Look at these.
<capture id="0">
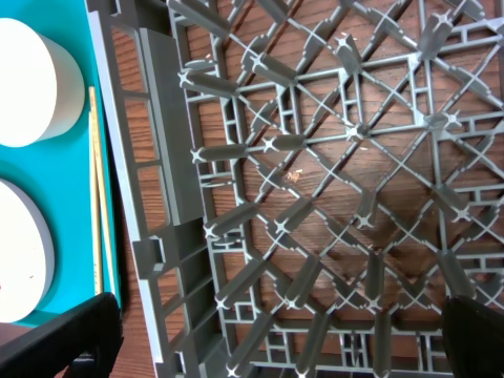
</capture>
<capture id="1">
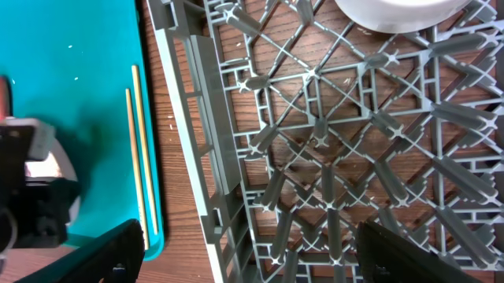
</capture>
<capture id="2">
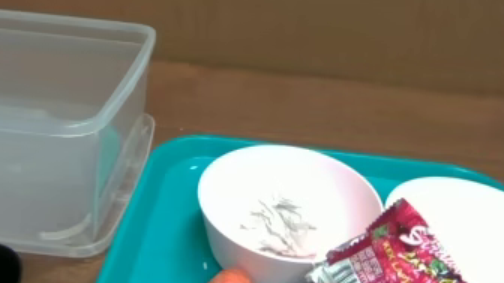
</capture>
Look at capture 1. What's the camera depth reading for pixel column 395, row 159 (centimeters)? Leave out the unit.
26.3

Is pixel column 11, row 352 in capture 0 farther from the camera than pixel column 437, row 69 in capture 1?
no

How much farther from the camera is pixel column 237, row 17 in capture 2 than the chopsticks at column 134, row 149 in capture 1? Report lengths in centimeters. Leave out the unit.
22.7

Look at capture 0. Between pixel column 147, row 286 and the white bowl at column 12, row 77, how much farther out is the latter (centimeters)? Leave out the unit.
9.2

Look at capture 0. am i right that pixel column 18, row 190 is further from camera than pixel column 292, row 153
yes

